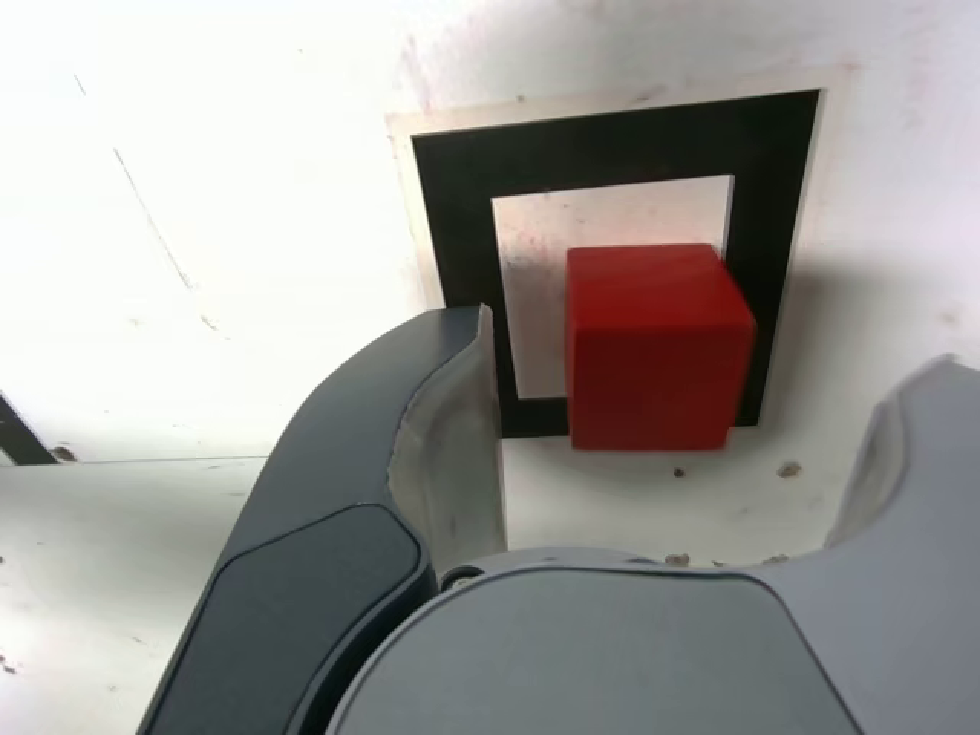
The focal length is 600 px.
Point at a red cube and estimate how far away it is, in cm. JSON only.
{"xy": [659, 317], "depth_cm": 13.5}
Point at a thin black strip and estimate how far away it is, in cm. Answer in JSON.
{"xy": [32, 447], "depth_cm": 23.4}
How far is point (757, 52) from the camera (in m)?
0.133
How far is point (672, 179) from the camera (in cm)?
15.2
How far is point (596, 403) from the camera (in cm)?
14.6
